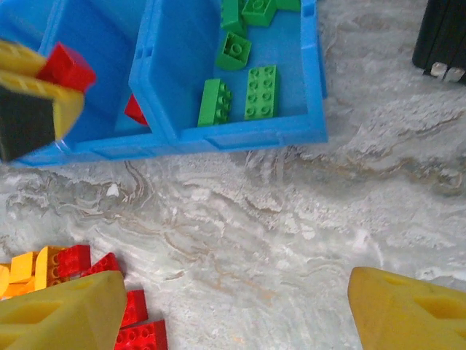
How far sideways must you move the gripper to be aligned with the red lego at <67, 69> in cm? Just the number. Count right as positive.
-12.4

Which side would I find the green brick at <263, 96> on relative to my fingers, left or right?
right

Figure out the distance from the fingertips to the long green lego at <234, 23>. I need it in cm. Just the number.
32.5

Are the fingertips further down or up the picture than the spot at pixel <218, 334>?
up

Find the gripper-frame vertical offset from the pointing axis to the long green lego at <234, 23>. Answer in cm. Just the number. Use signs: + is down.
-9.2

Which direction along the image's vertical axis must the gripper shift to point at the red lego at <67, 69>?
up

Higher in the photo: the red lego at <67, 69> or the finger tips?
the red lego at <67, 69>

